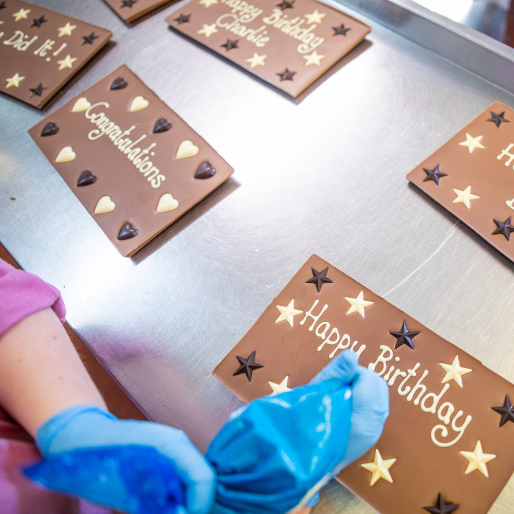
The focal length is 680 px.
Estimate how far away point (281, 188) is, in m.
0.620
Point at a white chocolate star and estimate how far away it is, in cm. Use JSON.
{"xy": [477, 459], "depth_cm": 48.9}
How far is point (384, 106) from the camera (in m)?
0.647
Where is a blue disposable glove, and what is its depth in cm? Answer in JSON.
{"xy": [361, 406], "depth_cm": 46.9}
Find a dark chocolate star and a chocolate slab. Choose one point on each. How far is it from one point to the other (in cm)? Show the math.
Dark chocolate star: at (247, 365), depth ≈ 53.2 cm
Chocolate slab: at (129, 158), depth ≈ 63.2 cm
Gap across the image ≈ 21.0 cm
Depth gap = 63.2 - 53.2 = 10.0 cm
Total distance = √(gap across the image² + depth gap²) = √(21.0² + 10.0²) = 23.3 cm
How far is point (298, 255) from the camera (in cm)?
58.7
